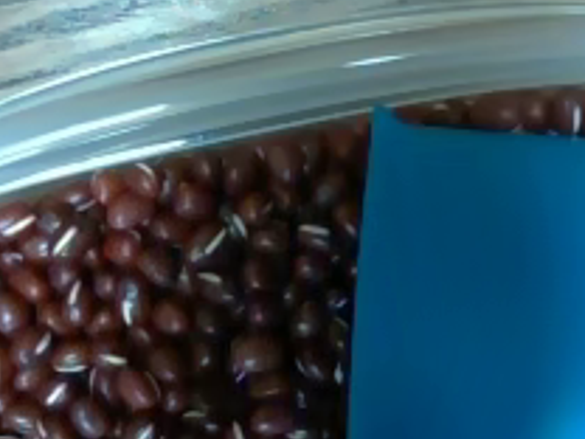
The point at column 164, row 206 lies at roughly 14.3 centimeters from the camera.
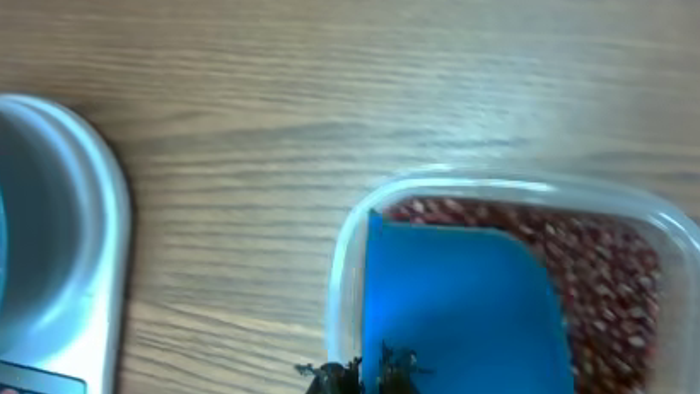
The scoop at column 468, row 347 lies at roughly 10.2 centimeters from the camera.
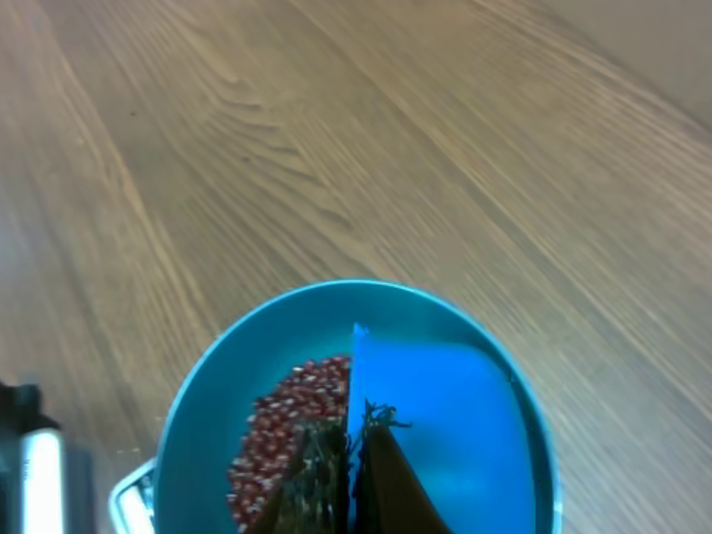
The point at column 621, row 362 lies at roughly 30.2 centimeters from the camera.
